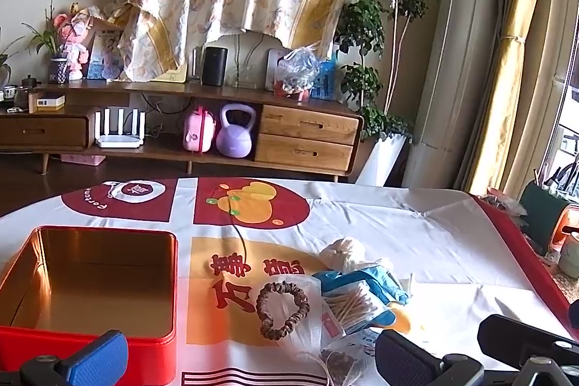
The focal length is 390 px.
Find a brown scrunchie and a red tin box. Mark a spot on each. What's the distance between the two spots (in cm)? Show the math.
Brown scrunchie: pixel (291, 289), depth: about 43.6 cm
Red tin box: pixel (73, 284), depth: about 44.4 cm
Difference in the image plane: about 26.7 cm
Depth difference = 44.4 - 43.6 = 0.8 cm
Total distance = sqrt(difference in the image plane^2 + depth difference^2) = sqrt(26.7^2 + 0.8^2) = 26.7 cm
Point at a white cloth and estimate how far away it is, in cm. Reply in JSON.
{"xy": [438, 235], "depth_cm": 71.9}
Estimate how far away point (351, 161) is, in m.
1.970
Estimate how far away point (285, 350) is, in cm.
39.0
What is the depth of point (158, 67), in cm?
183.8
